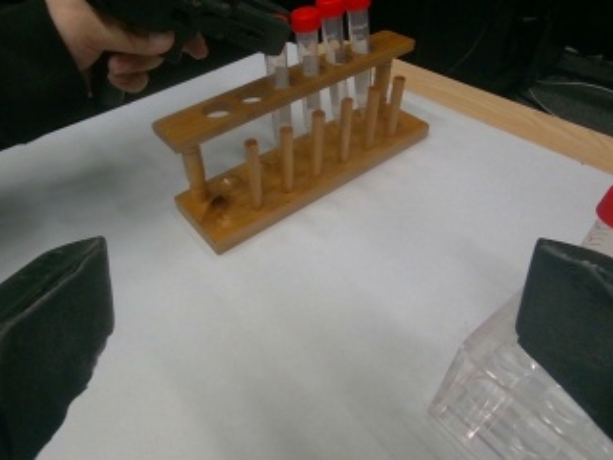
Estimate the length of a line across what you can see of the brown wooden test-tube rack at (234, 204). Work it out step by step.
Actual span ≈ 19.2 cm
Edge pixels: (190, 186), (401, 100)
Span in pixels = √((401 − 190)² + (186 − 100)²) = 228 px
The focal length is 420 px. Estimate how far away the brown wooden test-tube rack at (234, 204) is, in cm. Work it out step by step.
Depth = focal length × actual span ÷ span in pixels = 420 × 19.2 ÷ 228 = 35.4 cm
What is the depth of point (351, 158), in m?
0.36
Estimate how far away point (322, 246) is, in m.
0.31
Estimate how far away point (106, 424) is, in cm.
22.9
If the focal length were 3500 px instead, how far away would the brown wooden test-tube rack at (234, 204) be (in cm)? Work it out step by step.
Depth = focal length × actual span ÷ span in pixels = 3500 × 19.2 ÷ 228 = 294.7 cm
